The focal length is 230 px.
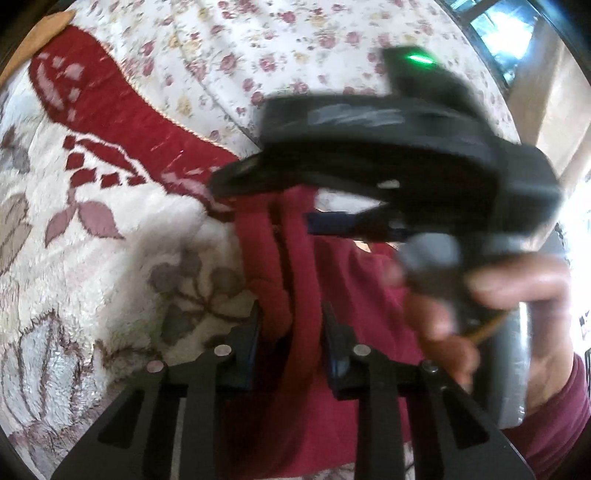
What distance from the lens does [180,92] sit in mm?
224

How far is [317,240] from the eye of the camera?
8.70 inches

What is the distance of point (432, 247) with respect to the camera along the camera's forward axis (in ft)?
0.28

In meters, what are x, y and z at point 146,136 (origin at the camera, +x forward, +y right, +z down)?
(0.204, -0.173, -0.132)

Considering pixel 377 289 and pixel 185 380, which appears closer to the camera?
pixel 185 380

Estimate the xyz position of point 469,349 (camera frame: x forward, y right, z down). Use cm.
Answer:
(6.9, 7.8, 4.5)

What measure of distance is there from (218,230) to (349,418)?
185mm

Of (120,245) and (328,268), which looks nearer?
(120,245)

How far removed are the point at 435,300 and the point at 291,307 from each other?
7.2cm

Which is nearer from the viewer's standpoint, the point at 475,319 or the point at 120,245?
the point at 475,319

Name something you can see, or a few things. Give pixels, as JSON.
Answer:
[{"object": "maroon garment", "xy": [332, 295]}]

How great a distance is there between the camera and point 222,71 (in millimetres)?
223

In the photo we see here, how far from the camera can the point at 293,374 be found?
10.4cm

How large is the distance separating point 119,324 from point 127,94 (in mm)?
278

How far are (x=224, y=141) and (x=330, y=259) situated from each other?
215 mm

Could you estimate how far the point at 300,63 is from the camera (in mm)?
250

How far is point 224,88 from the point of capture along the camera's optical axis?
23.6 centimetres

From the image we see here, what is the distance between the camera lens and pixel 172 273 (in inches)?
5.23
